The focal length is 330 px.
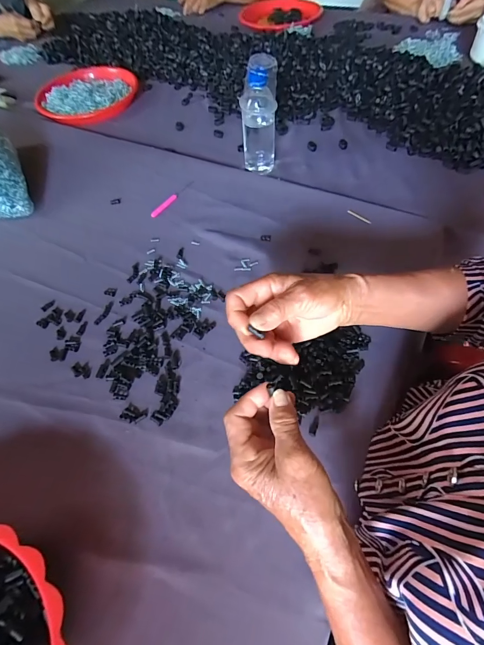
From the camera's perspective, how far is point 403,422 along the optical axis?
31.6cm

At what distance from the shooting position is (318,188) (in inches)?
24.05

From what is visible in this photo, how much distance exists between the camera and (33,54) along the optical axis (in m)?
1.020

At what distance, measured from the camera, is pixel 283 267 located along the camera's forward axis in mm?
513

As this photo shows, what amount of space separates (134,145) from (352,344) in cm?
63.3

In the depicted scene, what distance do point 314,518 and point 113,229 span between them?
1.766 ft

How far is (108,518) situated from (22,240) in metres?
0.482

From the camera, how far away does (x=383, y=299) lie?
338 millimetres

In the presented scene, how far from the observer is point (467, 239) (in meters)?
0.553

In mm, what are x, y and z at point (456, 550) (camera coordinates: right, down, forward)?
(122, 129, 185)

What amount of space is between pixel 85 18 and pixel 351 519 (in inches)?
69.13

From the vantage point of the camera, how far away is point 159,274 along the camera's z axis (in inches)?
20.23

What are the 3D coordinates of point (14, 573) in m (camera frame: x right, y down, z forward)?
(-0.198, 0.218, 0.284)

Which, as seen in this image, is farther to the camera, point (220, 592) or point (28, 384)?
point (28, 384)

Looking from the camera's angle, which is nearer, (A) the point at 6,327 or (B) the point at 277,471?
(B) the point at 277,471

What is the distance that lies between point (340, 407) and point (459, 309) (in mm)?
168

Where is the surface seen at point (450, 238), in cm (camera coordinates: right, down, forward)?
(35.7, -14.4, 56.0)

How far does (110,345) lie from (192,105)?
69.1cm

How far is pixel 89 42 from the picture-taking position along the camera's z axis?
101.0 cm

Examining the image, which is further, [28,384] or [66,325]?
[66,325]

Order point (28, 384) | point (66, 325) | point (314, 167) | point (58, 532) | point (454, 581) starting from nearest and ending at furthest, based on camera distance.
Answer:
point (454, 581) < point (58, 532) < point (28, 384) < point (66, 325) < point (314, 167)

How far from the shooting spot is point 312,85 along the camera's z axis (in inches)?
31.53

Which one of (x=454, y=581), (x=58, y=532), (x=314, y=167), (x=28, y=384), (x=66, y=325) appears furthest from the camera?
(x=314, y=167)
